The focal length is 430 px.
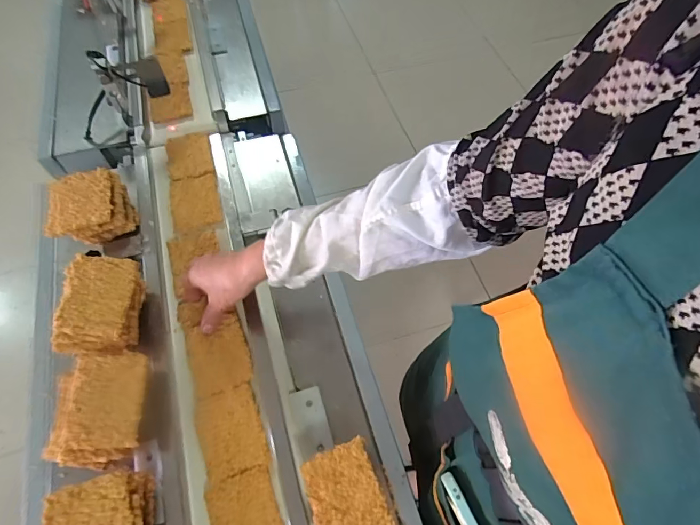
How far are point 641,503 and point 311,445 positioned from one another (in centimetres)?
36.8

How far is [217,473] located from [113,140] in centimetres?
55.0

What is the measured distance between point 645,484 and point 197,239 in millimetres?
554

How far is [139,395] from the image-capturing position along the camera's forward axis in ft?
1.422

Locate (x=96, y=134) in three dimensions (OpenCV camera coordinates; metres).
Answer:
(-0.413, -0.210, 0.697)

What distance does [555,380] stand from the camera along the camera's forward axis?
20.7 centimetres

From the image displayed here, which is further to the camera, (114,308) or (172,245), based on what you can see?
(172,245)

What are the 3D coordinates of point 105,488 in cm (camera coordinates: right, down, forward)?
(-22.8, 21.1, 39.8)

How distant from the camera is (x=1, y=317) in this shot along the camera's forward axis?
1.465 meters

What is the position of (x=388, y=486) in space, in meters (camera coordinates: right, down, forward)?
(0.043, 0.246, 0.469)

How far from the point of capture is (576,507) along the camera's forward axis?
0.651 ft

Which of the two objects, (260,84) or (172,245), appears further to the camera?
(260,84)

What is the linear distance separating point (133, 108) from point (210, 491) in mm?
562

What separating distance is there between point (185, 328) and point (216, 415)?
4.60 inches

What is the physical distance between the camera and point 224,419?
0.479 meters

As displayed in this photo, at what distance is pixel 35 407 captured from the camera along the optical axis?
0.511 m

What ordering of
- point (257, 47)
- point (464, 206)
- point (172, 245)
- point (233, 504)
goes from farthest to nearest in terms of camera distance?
point (257, 47), point (172, 245), point (233, 504), point (464, 206)

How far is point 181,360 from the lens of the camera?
21.26 inches

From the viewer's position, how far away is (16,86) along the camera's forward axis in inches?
65.93

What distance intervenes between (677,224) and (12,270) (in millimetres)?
1880

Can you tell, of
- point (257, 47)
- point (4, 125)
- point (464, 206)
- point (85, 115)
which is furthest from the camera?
point (4, 125)

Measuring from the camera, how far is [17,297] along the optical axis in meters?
1.502

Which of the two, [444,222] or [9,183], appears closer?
[444,222]
